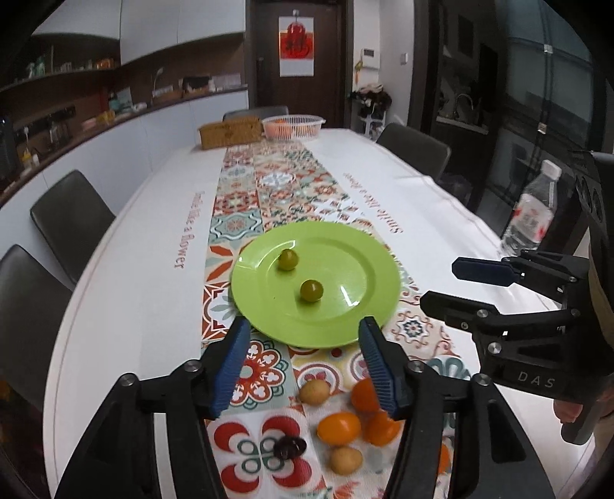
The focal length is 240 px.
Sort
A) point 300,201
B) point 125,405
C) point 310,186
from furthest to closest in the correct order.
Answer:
point 310,186 > point 300,201 > point 125,405

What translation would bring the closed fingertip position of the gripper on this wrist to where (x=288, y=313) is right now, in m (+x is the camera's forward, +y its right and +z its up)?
(0.139, -0.018, -0.026)

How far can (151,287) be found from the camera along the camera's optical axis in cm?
30.4

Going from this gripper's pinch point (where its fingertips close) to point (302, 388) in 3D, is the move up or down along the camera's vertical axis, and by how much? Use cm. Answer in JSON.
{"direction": "down", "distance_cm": 8.3}

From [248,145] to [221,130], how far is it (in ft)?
0.42

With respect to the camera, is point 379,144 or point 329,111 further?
point 329,111

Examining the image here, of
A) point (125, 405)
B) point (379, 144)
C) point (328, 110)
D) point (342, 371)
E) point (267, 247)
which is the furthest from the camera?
point (328, 110)

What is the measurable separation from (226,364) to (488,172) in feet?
5.25

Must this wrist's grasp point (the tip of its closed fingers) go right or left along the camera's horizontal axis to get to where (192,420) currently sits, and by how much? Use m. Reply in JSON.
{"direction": "left", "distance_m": 0.032}

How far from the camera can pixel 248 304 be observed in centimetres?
26.5

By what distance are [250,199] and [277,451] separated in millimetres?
456

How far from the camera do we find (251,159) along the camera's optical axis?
2.286ft

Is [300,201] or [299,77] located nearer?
[300,201]

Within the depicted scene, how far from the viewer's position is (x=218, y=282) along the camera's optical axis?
314 mm

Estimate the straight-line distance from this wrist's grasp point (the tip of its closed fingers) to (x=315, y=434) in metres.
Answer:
0.13

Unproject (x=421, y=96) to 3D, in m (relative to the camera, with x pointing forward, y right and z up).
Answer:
(1.348, 0.923, 1.290)

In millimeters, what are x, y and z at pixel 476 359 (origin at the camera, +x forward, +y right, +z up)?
(214, 212, -121)

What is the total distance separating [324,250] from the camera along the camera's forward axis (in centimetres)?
35.1

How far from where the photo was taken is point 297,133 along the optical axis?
2.815 feet

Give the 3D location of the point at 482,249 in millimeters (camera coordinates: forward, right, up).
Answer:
(368, 351, 22)

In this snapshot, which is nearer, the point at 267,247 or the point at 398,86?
the point at 267,247

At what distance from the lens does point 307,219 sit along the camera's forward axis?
1.393ft

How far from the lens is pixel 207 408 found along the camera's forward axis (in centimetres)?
6.1

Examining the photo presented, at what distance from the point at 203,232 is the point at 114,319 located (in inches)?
8.74

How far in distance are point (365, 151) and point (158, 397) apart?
0.87 metres

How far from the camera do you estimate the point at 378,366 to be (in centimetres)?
8.6

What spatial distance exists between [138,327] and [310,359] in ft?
0.76
